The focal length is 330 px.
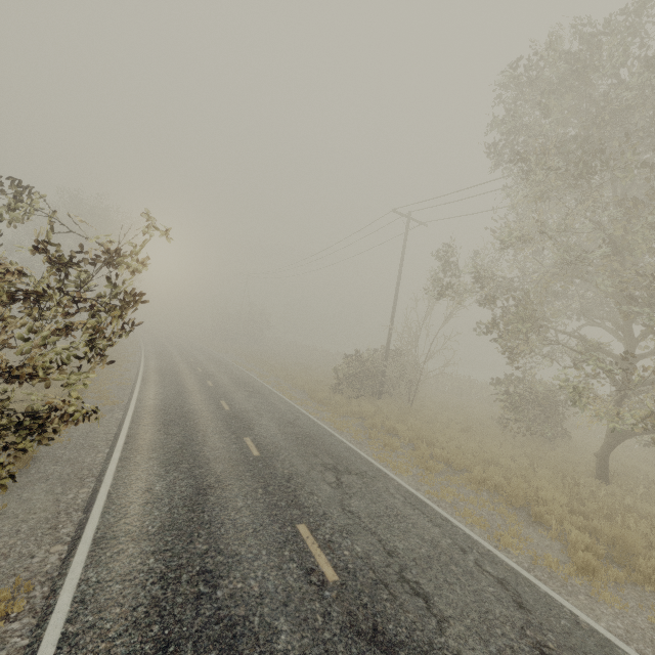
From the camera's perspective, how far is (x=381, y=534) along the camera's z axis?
6.55 m

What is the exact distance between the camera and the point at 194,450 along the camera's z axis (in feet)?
31.3

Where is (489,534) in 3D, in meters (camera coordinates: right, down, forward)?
(3.69, 4.72, 7.45)

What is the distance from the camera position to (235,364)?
29109 mm

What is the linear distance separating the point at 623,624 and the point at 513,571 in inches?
63.2

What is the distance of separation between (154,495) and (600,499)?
12.3 metres

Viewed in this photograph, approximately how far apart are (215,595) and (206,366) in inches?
863

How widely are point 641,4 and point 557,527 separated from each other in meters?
13.6

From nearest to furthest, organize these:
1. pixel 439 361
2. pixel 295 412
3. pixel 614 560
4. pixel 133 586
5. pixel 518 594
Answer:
1. pixel 133 586
2. pixel 518 594
3. pixel 614 560
4. pixel 295 412
5. pixel 439 361

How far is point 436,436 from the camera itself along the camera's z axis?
13641 mm

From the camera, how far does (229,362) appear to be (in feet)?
97.8

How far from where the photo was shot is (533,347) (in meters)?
12.0

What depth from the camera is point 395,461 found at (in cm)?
1118

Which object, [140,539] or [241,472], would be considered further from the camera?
[241,472]

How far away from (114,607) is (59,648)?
0.62m

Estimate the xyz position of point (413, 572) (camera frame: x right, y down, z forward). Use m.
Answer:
(1.48, 4.18, 5.59)

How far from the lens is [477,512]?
8.45m

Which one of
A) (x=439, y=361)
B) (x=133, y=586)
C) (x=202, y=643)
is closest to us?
(x=202, y=643)

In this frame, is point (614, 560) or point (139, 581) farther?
point (614, 560)

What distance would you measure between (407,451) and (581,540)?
562 centimetres

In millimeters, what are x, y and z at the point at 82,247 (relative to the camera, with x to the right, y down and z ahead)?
(-3470, -1137, 4637)

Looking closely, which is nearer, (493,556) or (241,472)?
(493,556)
